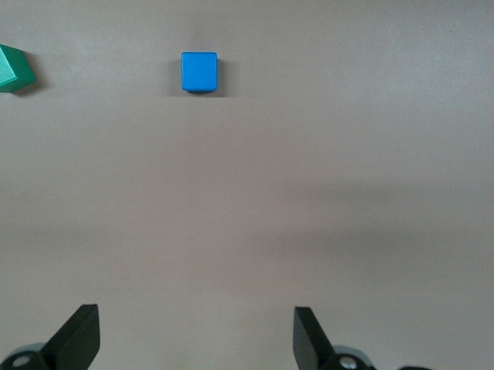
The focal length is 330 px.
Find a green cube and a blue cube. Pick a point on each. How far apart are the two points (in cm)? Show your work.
Green cube: pixel (2, 68), depth ~ 45.6 cm
Blue cube: pixel (199, 72), depth ~ 45.4 cm
Offset in the image plane ~ 27.5 cm
Depth offset = 45.6 - 45.4 = 0.2 cm
Straight-line distance = sqrt(offset in the image plane**2 + depth offset**2) = sqrt(27.5**2 + 0.2**2) = 27.5 cm
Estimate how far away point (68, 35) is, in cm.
49.1
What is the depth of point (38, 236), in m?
0.574
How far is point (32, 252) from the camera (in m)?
0.581
